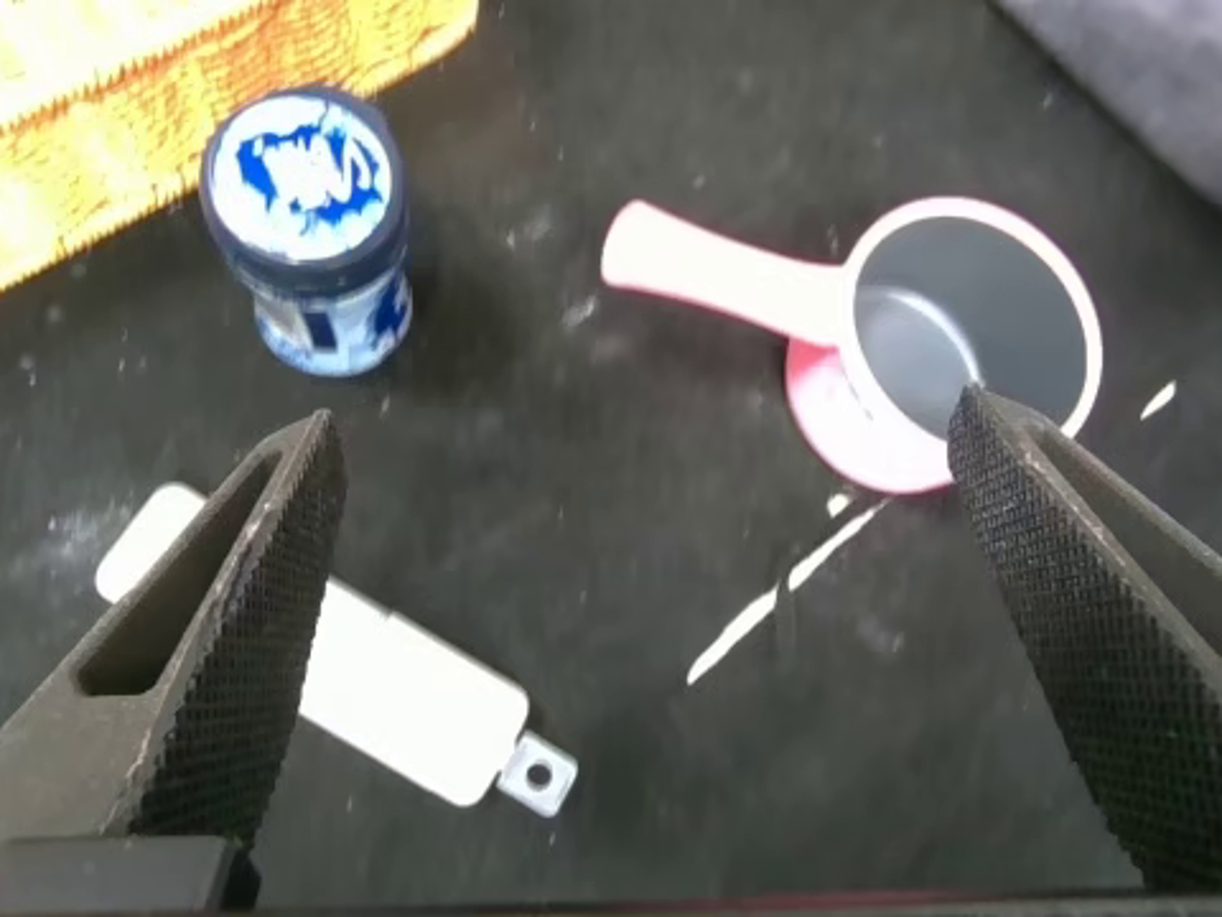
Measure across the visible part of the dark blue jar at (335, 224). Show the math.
Physical size ≈ 4.5 cm
Edge pixels: (233, 266), (405, 197)
Size in pixels = sqrt((405 - 233)^2 + (266 - 197)^2) = 185 px
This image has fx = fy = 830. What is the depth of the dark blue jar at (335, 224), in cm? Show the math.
Distance = focal length * physical size / size in pixels = 830 * 4.5 / 185 = 20.2 cm
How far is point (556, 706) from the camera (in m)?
0.255
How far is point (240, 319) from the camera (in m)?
0.265
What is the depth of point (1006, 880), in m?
0.268
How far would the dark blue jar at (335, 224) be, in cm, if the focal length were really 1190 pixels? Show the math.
Distance = focal length * physical size / size in pixels = 1190 * 4.5 / 185 = 28.9 cm
